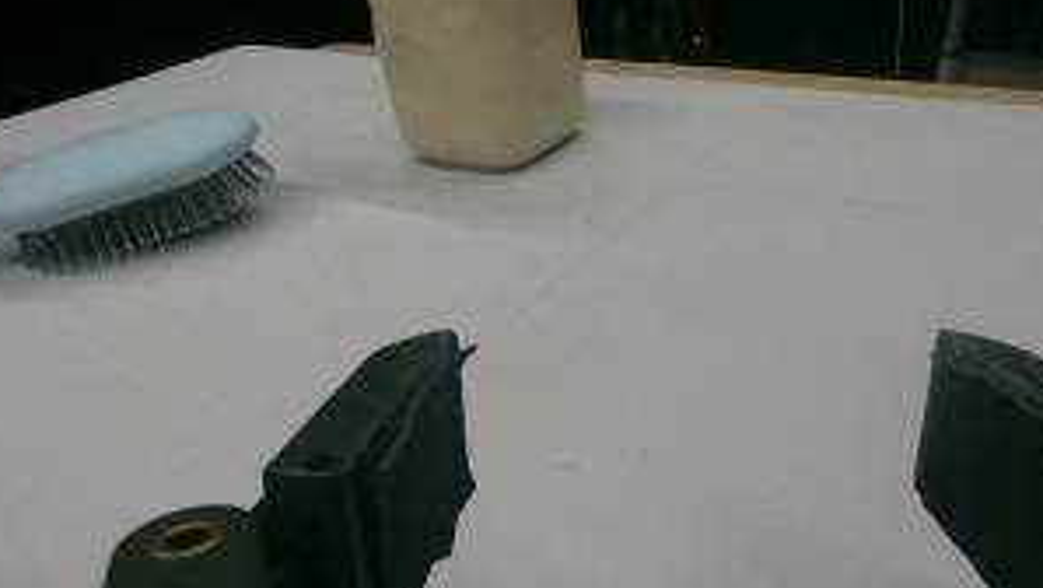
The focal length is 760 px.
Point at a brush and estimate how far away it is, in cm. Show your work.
Position in the image: (141, 183)
Edge pixels: (63, 148), (97, 262)
Size in the image = sqrt((97 - 63)^2 + (262 - 148)^2) = 119 px
Physical size: about 5.4 cm
Distance = focal length * physical size / size in the image = 760 * 5.4 / 119 = 34.5 cm
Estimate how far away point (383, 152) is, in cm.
41.9
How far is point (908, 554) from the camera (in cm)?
17.2
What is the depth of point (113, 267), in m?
0.326
